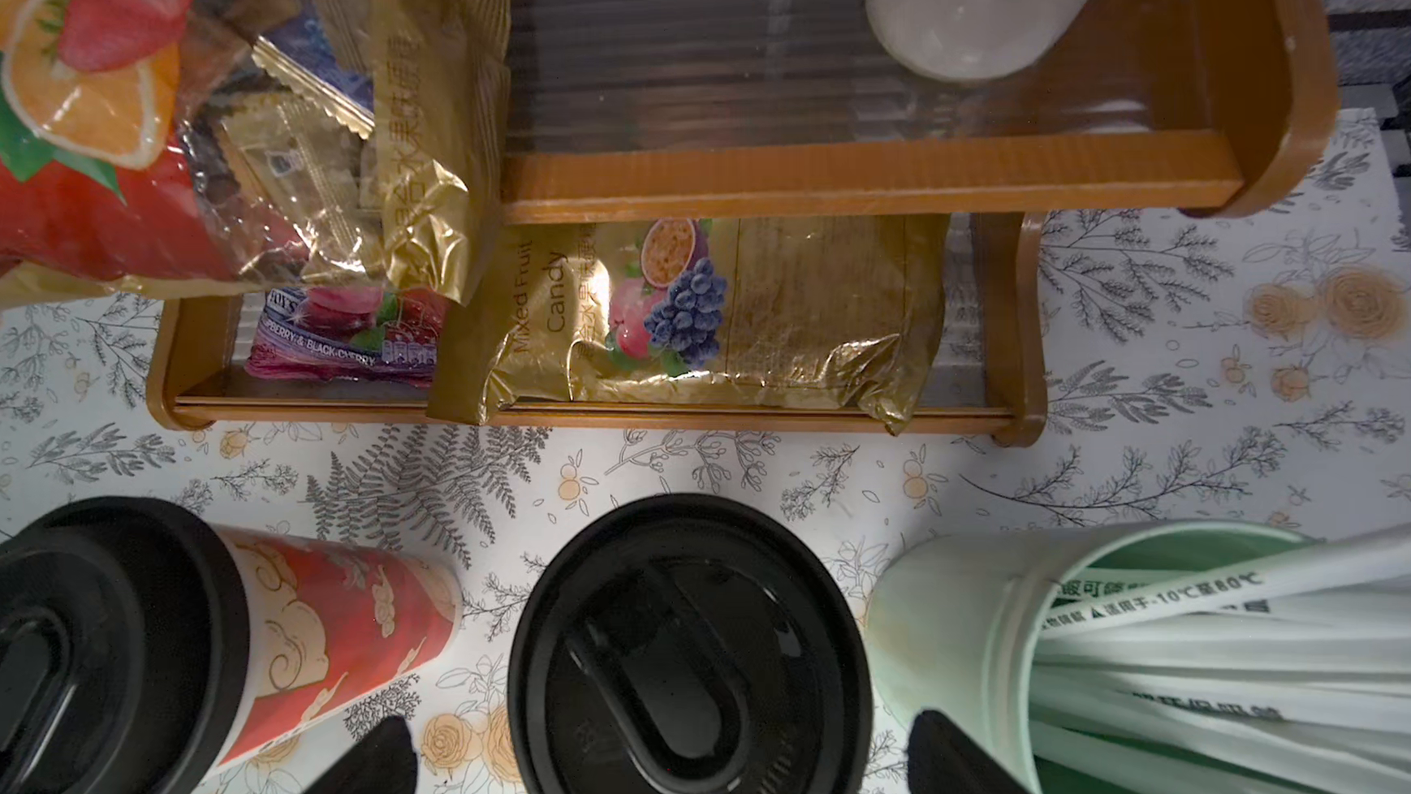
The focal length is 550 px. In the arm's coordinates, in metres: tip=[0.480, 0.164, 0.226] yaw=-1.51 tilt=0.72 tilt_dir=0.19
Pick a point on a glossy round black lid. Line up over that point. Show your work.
Glossy round black lid: pixel (688, 678)
Going straight down, the gripper lands at: (672, 710)
Error right in the picture ~ 0.003 m
Error up in the picture ~ 0.007 m
Picture right, in the arm's axes = (cos(yaw), sin(yaw)) = (cos(-1.51), sin(-1.51)) = (0.061, -0.998)
Picture up, in the arm's axes = (-sin(yaw), cos(yaw)) = (0.998, 0.061)
Move = error right * picture right + error up * picture up = 0.003 * (0.061, -0.998) + 0.007 * (0.998, 0.061) = (0.007, -0.003) m
New position = tip + move = (0.480, 0.164) + (0.007, -0.003) = (0.487, 0.161) m
Distance to move = sqrt(0.007**2 + (-0.003)**2) = 0.008 m
Lined up to begin with (within 0.02 m)? 0.008 < 0.02, so yes
